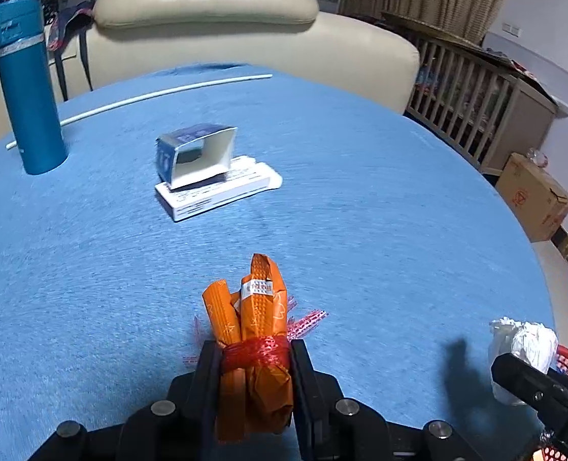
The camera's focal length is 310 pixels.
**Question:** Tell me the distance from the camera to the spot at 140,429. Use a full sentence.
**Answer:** The distance between the camera and the spot at 140,429 comes out to 5.8 cm.

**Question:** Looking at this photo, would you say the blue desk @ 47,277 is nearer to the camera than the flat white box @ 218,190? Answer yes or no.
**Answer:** Yes.

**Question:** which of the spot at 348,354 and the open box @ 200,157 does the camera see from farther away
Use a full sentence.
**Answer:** Between the spot at 348,354 and the open box @ 200,157, the more distant from the lens is the open box @ 200,157.

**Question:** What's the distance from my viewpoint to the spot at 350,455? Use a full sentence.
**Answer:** The scene depth at the spot at 350,455 is 5.8 cm.

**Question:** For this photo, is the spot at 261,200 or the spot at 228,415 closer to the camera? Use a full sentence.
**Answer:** Checking the spot at 261,200 against the spot at 228,415, the one with less depth is the spot at 228,415.

